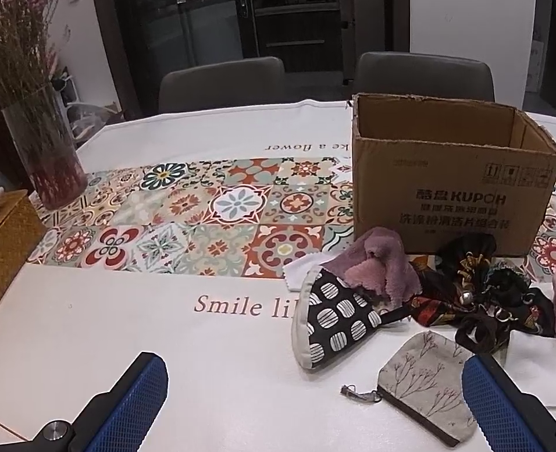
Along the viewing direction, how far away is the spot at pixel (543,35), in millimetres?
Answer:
I'd say 2588mm.
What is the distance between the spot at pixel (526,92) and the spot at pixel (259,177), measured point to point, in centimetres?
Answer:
approx 377.1cm
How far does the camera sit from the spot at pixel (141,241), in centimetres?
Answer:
Close to 52.3cm.
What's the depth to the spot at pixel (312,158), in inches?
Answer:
25.3in or so.
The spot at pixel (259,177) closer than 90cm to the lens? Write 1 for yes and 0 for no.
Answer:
1
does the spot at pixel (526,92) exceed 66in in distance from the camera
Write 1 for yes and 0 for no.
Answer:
1
